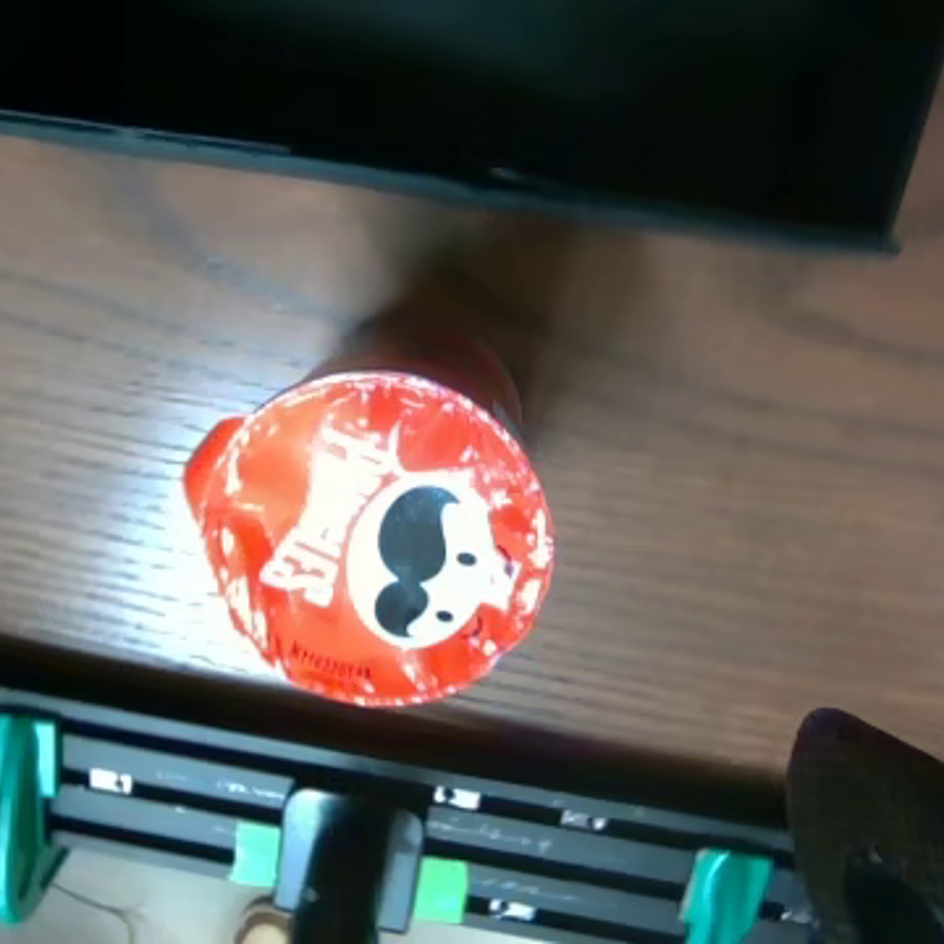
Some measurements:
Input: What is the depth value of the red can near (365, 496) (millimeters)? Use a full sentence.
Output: Seen from the camera, the red can near (365, 496) lies at a depth of 169 millimeters.
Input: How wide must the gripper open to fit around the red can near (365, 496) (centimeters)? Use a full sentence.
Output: The width of the red can near (365, 496) is 6.7 centimeters.
